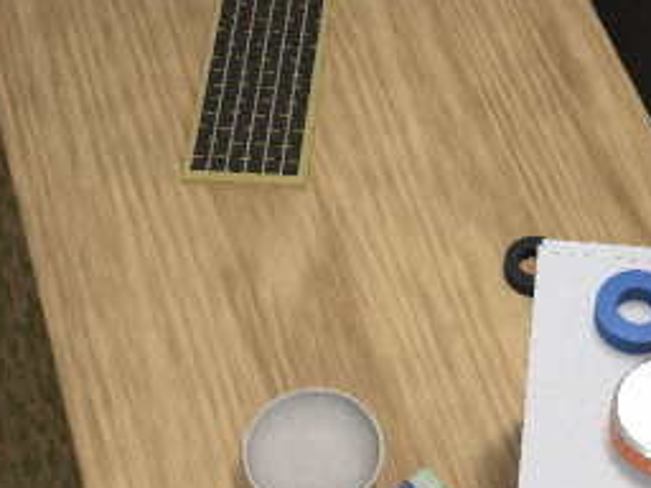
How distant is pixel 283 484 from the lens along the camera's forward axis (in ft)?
4.815

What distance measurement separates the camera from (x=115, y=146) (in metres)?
1.701

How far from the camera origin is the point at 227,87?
1.713 meters

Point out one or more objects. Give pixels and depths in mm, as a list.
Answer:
- keyboard (260, 77): 1722 mm

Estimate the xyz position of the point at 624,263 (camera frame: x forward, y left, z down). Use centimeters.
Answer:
(123.5, -23.1, 1.5)

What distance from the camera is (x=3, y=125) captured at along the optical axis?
172.6 centimetres

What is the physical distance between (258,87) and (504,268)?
1.131ft

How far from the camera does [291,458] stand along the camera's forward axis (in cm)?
148.2

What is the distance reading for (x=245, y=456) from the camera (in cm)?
144.6

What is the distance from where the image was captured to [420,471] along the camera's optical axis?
55.29 inches

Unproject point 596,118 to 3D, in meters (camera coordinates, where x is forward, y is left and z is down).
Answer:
(1.681, -0.285, -0.132)

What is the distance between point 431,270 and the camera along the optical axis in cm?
159.0
